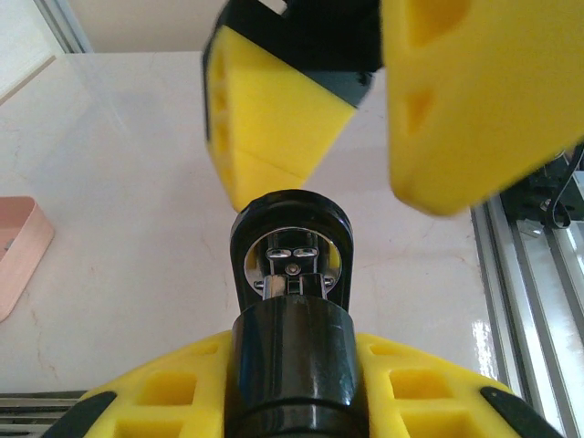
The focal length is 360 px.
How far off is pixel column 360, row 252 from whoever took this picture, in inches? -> 13.3
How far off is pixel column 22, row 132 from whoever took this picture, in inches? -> 20.8
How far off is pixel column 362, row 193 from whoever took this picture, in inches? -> 15.1
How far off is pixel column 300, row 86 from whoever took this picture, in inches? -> 5.0
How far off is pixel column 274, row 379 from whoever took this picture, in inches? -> 2.4
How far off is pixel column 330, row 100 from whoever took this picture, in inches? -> 5.3
